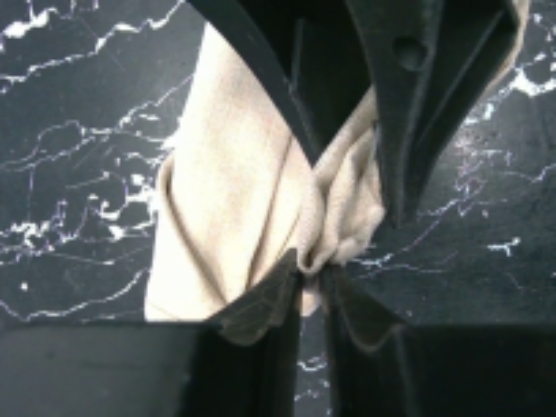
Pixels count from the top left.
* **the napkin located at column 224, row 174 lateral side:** left
